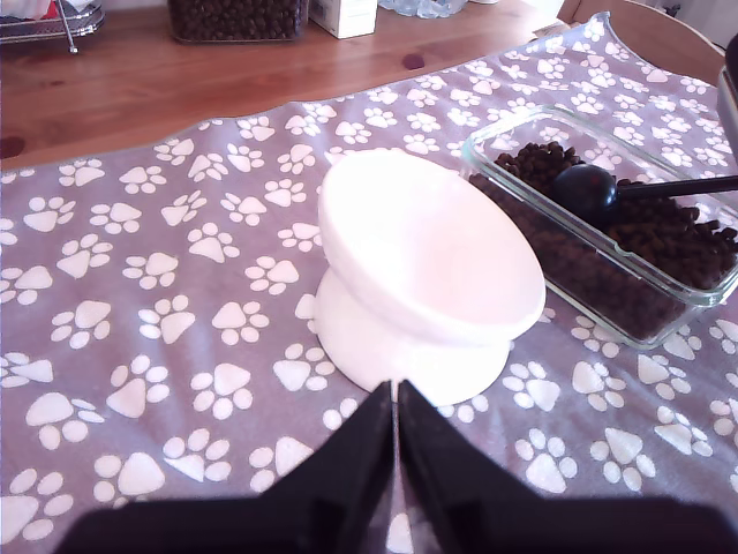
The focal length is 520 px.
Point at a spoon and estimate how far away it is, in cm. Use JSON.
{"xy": [582, 189], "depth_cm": 34.2}
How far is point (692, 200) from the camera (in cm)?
37.0
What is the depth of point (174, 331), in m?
0.291
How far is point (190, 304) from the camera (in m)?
0.306
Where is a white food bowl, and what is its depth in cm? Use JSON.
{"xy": [431, 283], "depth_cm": 29.8}
